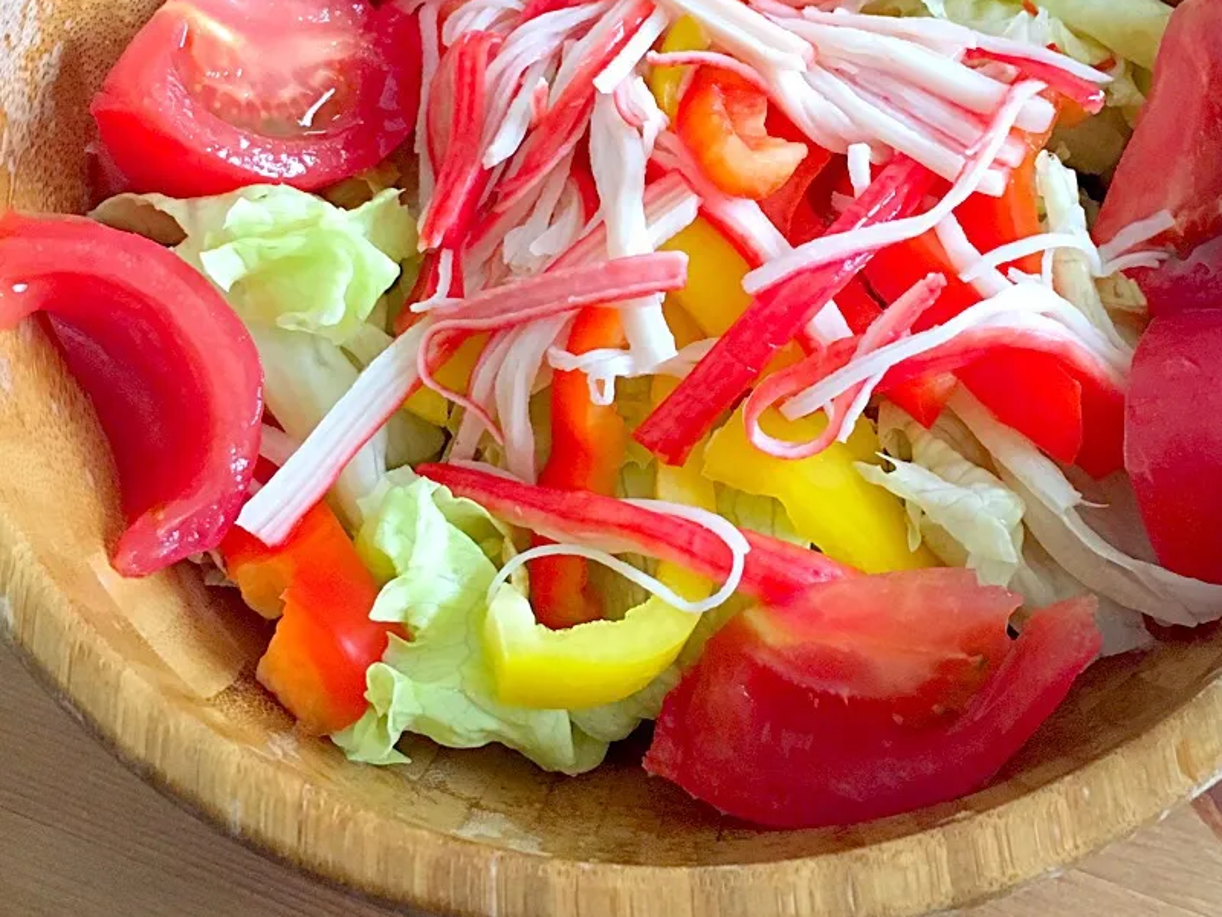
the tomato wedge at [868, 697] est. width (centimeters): 3.2
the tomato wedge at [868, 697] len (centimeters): 6.4
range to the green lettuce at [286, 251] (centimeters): 32.9
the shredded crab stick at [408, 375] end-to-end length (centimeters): 7.6
